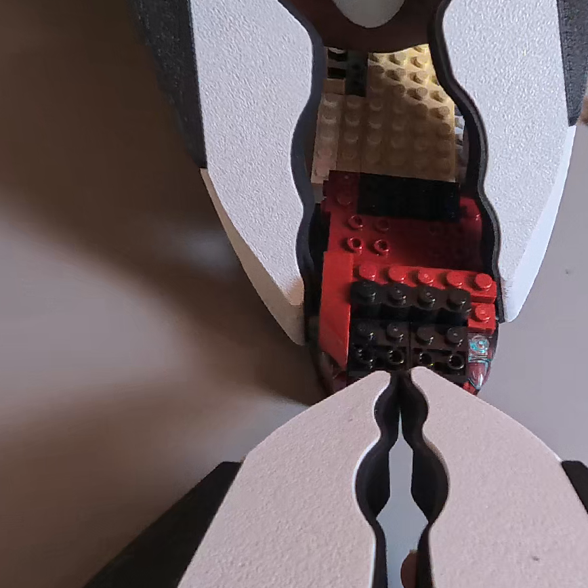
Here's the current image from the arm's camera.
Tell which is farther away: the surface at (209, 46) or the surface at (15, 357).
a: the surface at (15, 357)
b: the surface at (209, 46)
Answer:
a
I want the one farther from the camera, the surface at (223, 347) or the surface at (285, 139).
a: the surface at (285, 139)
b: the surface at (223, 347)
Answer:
b
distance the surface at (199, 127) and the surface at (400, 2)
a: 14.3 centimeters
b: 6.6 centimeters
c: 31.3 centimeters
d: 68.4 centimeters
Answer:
b
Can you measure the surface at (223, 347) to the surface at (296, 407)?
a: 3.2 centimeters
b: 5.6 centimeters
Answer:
a
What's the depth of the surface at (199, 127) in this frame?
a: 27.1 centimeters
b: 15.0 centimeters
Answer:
b
